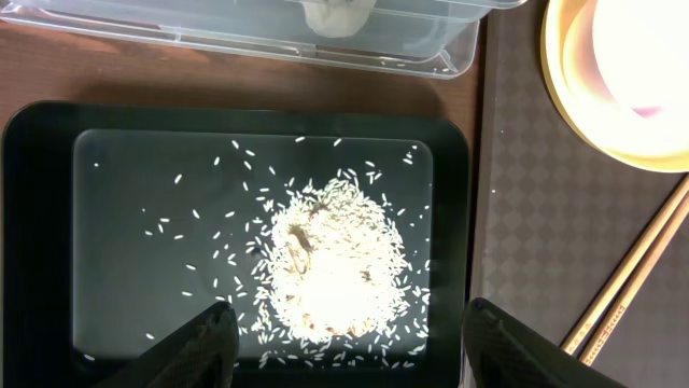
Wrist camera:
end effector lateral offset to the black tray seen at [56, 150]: Left 0.18 metres.
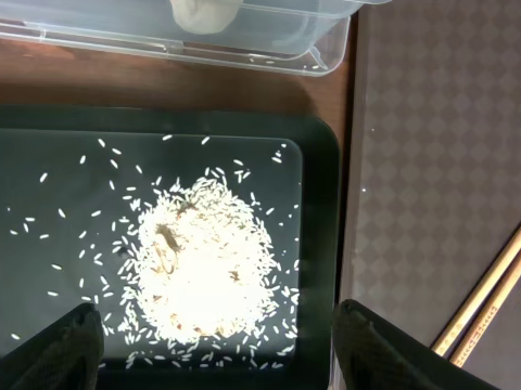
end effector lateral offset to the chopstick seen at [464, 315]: Right 0.19 metres.
